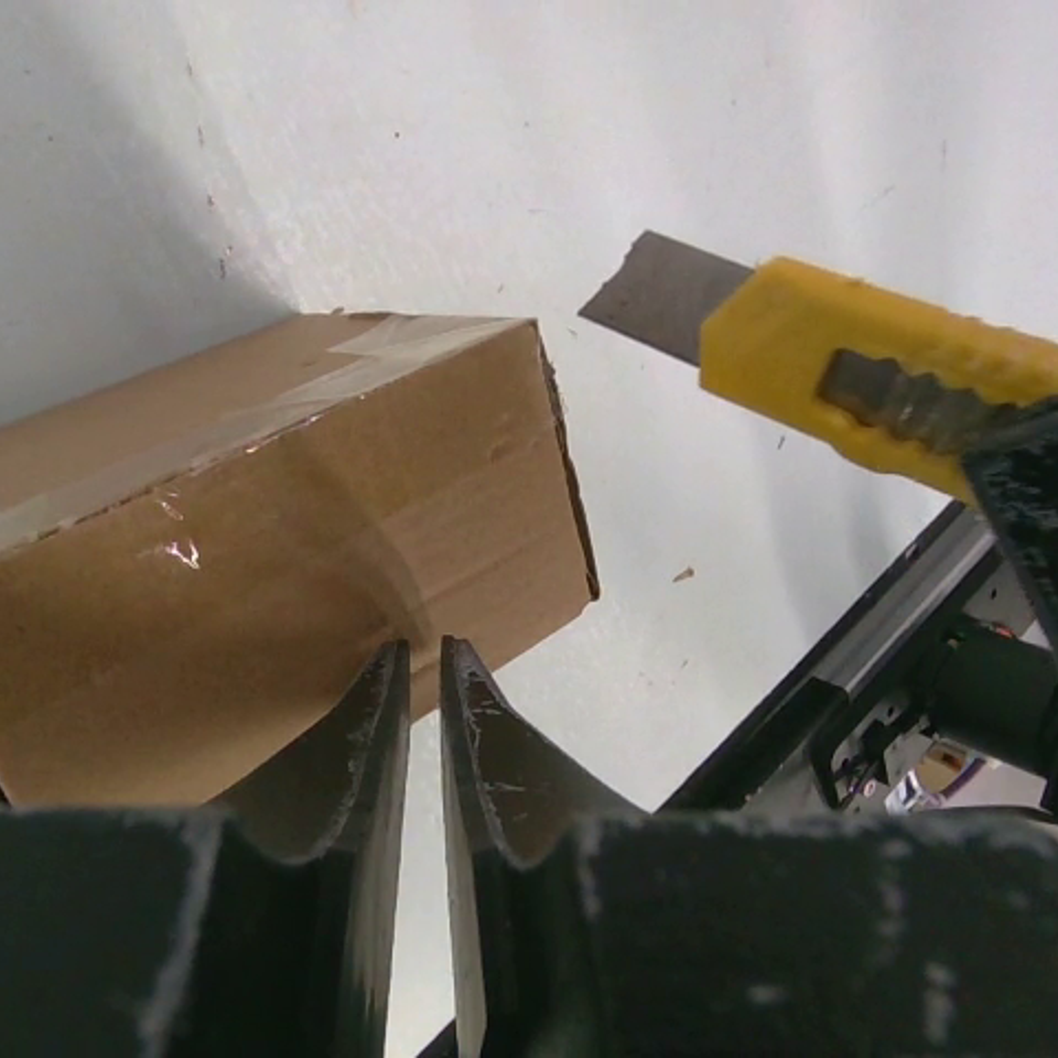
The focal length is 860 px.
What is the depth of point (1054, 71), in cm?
40.1
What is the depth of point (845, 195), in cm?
34.3
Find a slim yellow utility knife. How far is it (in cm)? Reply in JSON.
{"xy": [891, 375], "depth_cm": 11.1}
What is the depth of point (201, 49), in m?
0.205
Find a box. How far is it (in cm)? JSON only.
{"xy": [137, 583], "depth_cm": 12.3}
